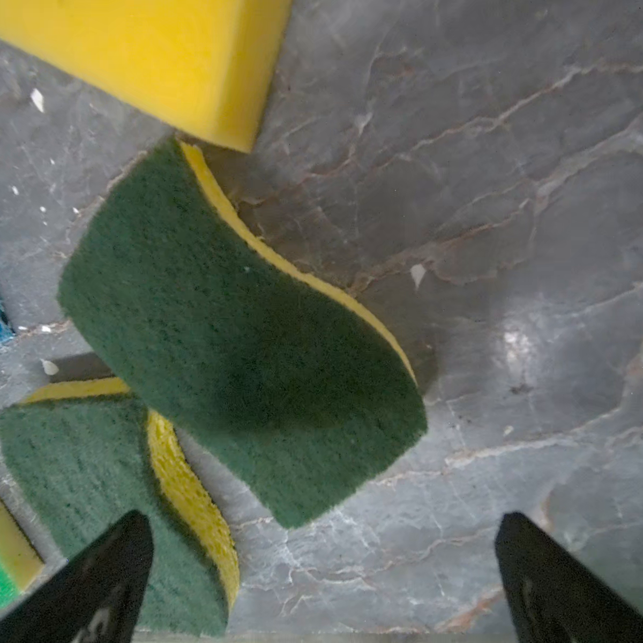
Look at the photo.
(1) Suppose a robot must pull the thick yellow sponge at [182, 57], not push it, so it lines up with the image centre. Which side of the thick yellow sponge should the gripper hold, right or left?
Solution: Right
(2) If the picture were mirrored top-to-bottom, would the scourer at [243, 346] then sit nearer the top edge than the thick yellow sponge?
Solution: Yes
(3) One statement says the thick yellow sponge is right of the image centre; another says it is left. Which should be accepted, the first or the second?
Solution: The second
